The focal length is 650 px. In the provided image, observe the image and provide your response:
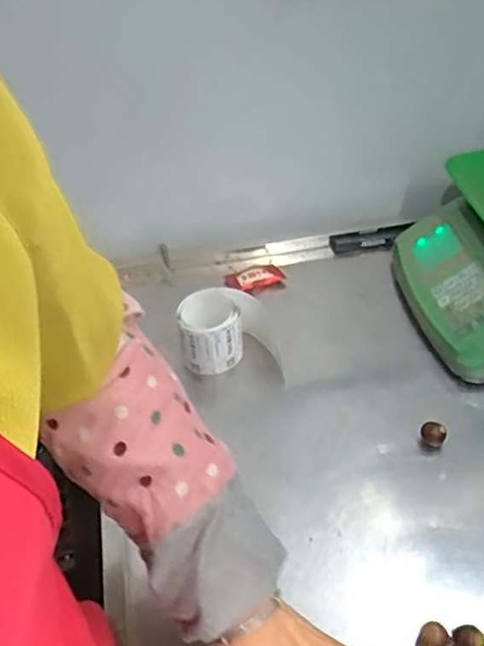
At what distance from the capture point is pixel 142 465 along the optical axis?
1.305 feet

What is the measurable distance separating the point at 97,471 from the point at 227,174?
0.590 meters

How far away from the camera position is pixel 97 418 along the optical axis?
39.2 centimetres

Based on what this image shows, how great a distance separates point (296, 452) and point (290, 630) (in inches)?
8.48

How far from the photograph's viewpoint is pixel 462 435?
0.643 meters

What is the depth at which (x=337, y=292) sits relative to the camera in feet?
2.669

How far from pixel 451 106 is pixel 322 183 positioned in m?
0.188

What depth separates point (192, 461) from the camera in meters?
0.411

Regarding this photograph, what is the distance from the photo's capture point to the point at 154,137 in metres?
0.870

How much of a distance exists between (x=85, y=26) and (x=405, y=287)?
515 millimetres

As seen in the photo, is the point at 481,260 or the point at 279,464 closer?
the point at 279,464

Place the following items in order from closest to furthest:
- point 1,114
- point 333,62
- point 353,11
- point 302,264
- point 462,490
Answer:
point 1,114 < point 462,490 < point 353,11 < point 333,62 < point 302,264

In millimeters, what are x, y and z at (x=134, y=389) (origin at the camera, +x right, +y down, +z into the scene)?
(-67, 42, 400)

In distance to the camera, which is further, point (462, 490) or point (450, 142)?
point (450, 142)

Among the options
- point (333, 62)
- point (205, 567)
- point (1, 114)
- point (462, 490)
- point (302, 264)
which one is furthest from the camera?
point (302, 264)

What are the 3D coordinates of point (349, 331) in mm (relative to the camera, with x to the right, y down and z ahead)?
(126, 10, 765)

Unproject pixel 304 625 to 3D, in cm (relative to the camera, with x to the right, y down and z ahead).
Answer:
(4.4, 21.4, 45.8)

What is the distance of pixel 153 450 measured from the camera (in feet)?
1.314

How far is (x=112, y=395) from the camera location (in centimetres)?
39.4

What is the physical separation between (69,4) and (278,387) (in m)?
0.545

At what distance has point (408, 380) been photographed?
69.8 cm

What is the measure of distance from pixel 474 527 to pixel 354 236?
416 millimetres
